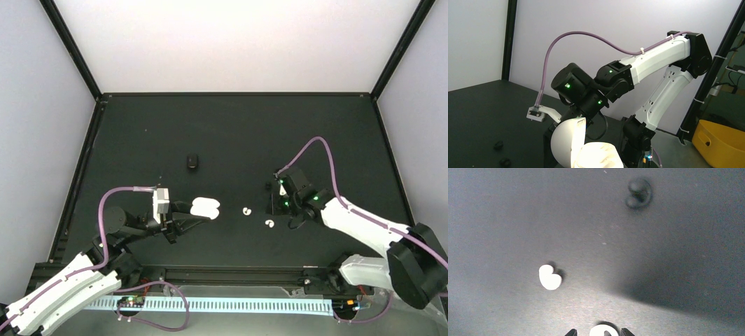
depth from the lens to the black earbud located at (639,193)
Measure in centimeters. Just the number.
13.2

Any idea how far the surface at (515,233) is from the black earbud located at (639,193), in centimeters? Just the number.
15.6

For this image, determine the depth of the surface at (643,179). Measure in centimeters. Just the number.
13.0

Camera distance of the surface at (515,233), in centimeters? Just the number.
19.3

